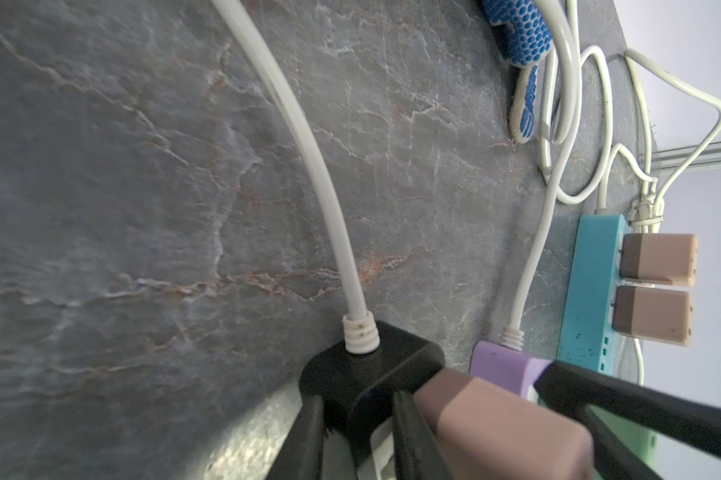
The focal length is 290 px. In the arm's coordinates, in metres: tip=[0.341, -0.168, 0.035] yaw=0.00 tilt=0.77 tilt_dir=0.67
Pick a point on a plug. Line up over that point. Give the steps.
Plug: at (504, 439)
Where the gripper would land: (350, 414)
Gap right in the picture ≈ 0.022 m
Gap up in the picture ≈ 0.004 m
Picture right, in the arm's axes = (cos(yaw), sin(yaw)) = (cos(0.00), sin(0.00)) = (1.000, 0.000)
Picture up, in the arm's axes = (-sin(yaw), cos(yaw)) = (0.000, 1.000)
Move = gap right * picture right + gap up * picture up = 0.022 * (1.000, 0.000) + 0.004 * (0.000, 1.000) = (0.022, 0.004) m
Goal = tip + move = (0.341, -0.168) + (0.022, 0.004) = (0.363, -0.164) m
Distance to move = sqrt(0.022^2 + 0.004^2) = 0.022 m
Already lined up (within 0.02 m)? 0.022 >= 0.02, so no
